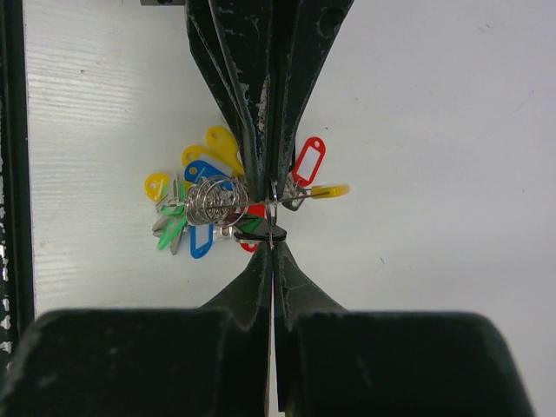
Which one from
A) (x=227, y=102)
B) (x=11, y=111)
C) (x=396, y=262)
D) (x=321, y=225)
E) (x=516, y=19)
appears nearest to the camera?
(x=227, y=102)

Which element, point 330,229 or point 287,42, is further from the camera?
point 330,229

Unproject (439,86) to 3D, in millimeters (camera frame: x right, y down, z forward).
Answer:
(180, -138, 375)

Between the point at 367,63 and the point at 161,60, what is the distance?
0.641 feet

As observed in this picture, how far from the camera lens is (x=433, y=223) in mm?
384

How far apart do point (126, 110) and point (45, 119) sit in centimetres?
5.2

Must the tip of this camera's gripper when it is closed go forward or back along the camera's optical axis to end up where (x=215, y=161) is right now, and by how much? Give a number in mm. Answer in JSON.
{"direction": "forward", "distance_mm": 124}

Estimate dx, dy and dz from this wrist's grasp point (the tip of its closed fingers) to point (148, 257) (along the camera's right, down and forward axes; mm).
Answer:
(-98, 20, 111)

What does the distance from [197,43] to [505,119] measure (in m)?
0.43

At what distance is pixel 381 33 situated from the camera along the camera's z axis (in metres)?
0.34

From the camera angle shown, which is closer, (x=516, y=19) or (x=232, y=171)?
(x=232, y=171)

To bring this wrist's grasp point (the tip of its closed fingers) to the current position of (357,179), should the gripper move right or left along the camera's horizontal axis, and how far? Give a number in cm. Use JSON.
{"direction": "right", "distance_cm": 8.1}

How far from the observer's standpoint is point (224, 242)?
0.933 ft

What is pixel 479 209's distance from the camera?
0.41 metres

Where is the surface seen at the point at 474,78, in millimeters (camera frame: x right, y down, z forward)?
(233, -155, 398)

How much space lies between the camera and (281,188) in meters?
0.15

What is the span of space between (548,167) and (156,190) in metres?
0.52

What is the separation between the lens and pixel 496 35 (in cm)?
40.9

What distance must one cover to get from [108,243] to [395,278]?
0.28 metres

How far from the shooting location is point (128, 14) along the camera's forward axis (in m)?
0.24

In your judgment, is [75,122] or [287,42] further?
[75,122]

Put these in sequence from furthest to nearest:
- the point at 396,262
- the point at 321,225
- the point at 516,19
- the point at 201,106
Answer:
the point at 516,19, the point at 396,262, the point at 321,225, the point at 201,106

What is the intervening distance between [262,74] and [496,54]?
43.3cm

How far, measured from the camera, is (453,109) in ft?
1.27

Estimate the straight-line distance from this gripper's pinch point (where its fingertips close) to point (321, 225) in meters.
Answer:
0.18

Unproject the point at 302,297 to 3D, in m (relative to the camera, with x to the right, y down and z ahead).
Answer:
(0.006, 0.022, 0.085)

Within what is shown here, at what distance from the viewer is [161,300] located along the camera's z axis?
10.49 inches
